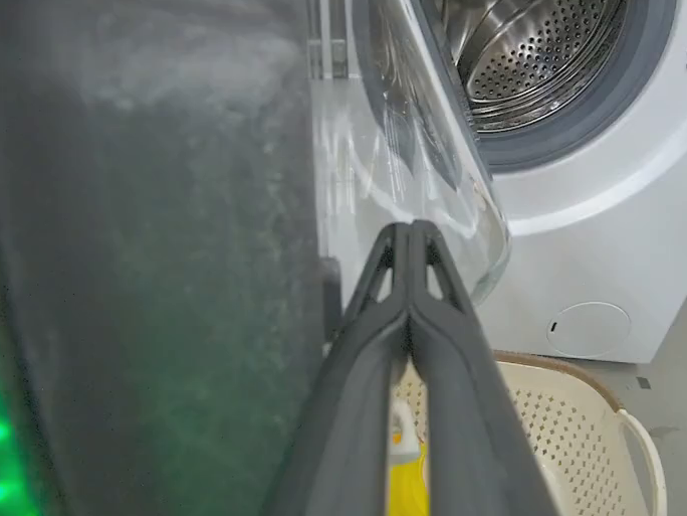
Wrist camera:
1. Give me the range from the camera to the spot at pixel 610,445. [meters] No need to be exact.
0.49 m.
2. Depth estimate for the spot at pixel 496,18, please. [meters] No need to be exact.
0.77 m.
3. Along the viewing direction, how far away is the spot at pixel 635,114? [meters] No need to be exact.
0.47 m.
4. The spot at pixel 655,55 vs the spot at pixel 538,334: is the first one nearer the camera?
Yes.
